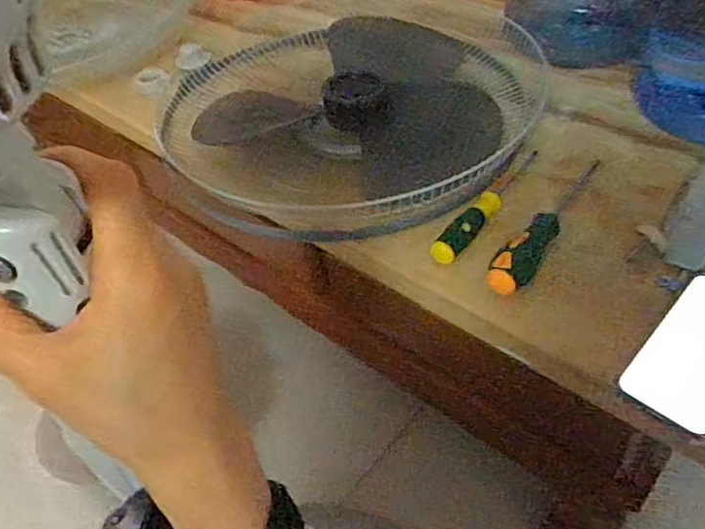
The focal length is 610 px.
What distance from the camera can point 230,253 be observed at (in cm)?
94.1

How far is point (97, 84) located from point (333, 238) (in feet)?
1.609

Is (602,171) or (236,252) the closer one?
(602,171)

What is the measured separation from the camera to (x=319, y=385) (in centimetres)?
104.1

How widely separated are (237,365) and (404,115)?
62.5 cm

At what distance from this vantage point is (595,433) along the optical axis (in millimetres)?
646

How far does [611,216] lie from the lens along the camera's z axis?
1.882 feet

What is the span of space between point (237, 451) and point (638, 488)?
1.710 ft

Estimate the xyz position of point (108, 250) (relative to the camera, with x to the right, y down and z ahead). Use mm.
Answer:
(-88, -5, 221)

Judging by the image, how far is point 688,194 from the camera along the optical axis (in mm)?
565

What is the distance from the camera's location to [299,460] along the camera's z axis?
104.8 centimetres

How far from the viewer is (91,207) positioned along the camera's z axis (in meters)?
0.220

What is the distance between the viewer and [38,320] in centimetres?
22.2

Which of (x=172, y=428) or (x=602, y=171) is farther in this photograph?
(x=602, y=171)

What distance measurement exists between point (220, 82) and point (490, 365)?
0.524 metres

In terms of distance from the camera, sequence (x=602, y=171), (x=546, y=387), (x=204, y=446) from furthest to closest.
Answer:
(x=546, y=387), (x=602, y=171), (x=204, y=446)

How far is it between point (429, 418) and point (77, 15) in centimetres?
92.6

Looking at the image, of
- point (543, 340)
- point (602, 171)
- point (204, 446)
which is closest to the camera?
point (204, 446)

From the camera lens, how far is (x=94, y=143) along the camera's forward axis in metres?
0.849

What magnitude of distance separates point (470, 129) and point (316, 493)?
67.5 cm

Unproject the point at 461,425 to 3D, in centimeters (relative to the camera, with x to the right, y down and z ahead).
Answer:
(15.4, 22.8, 86.8)

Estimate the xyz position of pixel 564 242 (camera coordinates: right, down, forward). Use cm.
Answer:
(20.4, -2.1, 58.4)

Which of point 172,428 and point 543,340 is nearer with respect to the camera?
point 172,428
